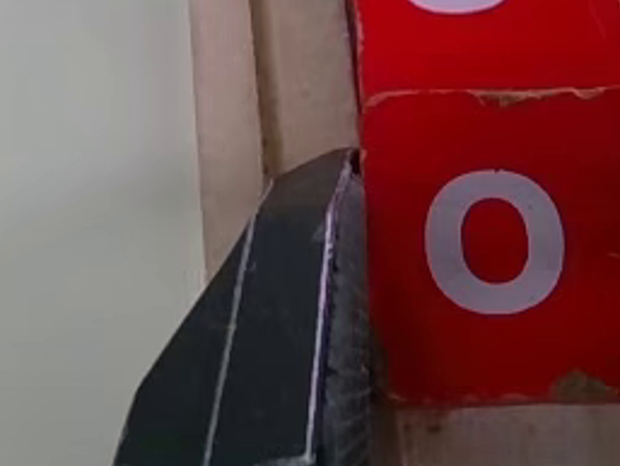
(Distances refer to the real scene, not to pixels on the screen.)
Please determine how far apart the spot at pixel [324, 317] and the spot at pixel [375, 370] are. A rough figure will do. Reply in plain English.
~2 centimetres
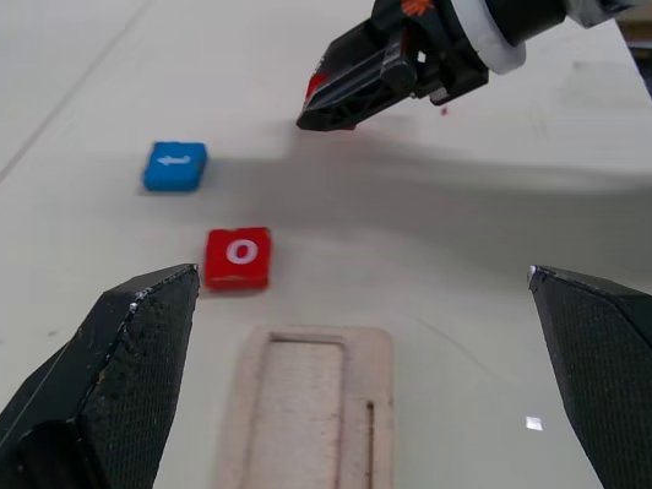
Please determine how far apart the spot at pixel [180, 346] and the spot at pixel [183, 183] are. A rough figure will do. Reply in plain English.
~19 centimetres
